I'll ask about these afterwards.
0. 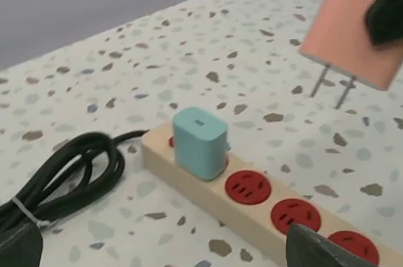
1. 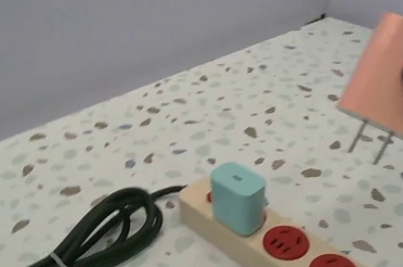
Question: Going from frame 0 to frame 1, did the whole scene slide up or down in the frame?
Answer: down

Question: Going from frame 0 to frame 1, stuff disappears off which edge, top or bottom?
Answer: bottom

